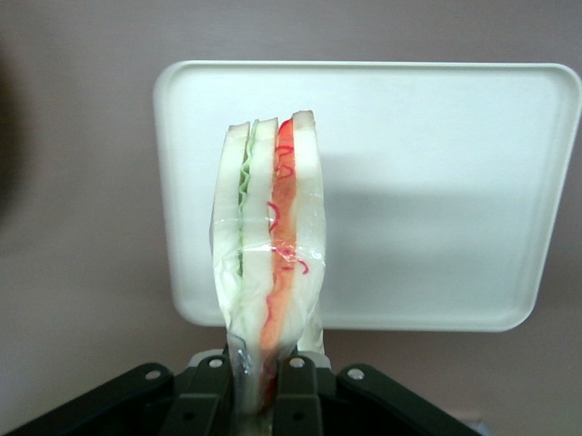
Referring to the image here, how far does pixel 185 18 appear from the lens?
1.007 ft

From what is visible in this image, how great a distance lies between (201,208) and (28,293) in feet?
0.75

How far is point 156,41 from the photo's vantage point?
0.31 m

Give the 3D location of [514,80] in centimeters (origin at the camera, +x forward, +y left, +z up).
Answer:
(31.1, -19.6, 12.6)

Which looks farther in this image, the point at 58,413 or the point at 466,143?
the point at 466,143

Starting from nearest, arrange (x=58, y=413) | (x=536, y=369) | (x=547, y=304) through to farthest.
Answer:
(x=58, y=413)
(x=547, y=304)
(x=536, y=369)

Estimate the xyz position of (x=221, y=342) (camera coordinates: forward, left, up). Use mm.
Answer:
(402, 82, -137)

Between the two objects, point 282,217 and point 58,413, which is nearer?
point 58,413

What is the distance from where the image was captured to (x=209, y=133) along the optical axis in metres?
0.33

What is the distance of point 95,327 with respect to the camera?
1.319 ft

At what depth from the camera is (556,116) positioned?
1.044 feet

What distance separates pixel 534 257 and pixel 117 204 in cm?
42.8

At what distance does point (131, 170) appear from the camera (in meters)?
0.35

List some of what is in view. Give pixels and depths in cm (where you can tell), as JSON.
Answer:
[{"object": "clear-wrapped sandwich", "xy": [267, 245]}, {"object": "tray", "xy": [436, 182], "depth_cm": 33.9}]

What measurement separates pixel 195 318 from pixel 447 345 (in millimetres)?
282

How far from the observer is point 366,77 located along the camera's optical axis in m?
0.32

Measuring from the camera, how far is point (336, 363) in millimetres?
404

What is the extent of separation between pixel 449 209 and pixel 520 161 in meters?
0.08
